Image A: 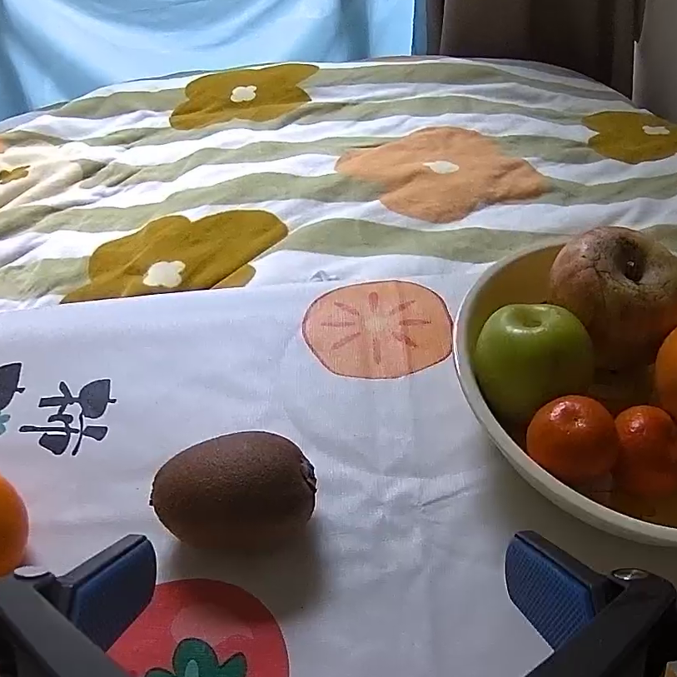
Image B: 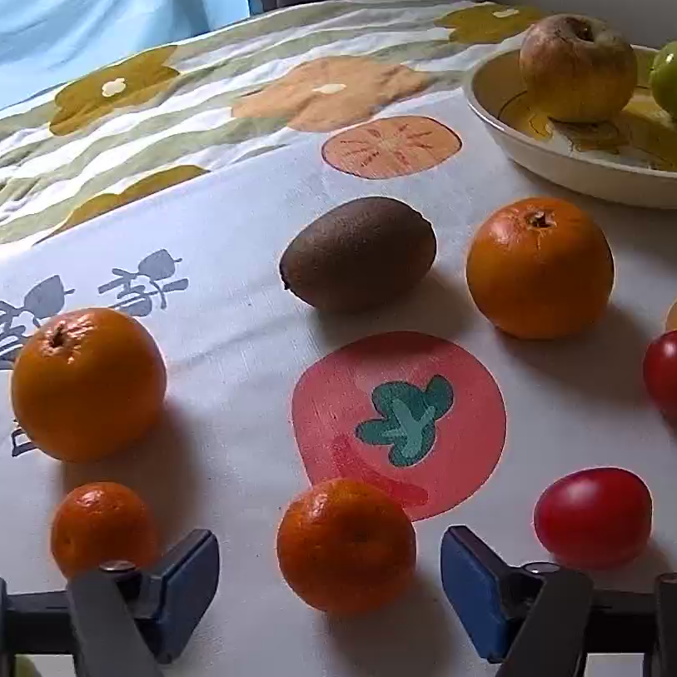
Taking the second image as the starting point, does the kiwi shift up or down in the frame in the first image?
down
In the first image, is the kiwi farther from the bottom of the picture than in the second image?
no
